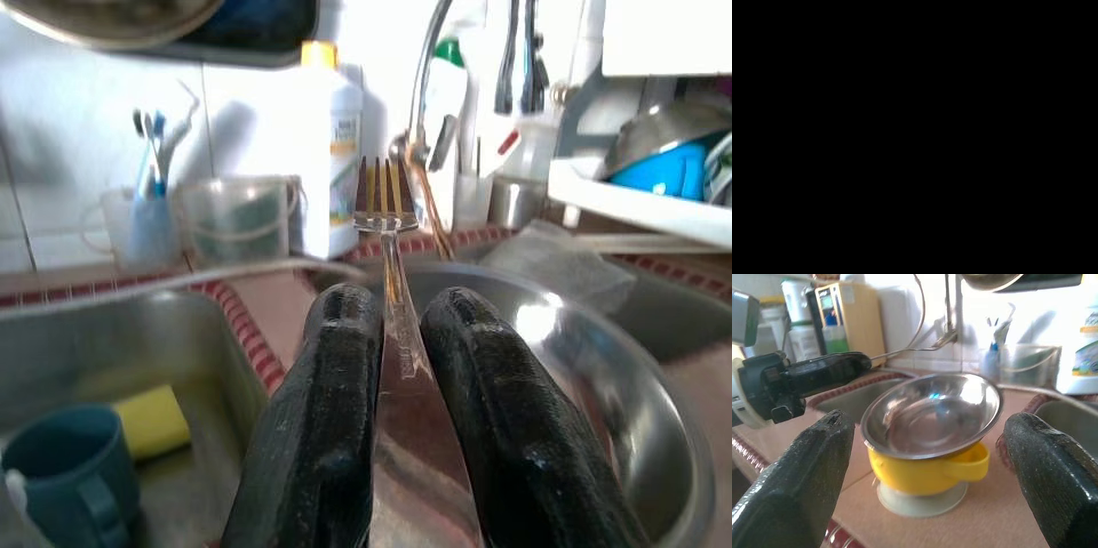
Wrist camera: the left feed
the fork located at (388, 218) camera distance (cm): 16.0
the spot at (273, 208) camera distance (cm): 47.1
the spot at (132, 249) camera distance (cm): 46.4
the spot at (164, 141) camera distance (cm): 43.2
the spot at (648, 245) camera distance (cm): 58.1
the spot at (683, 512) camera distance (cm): 13.4
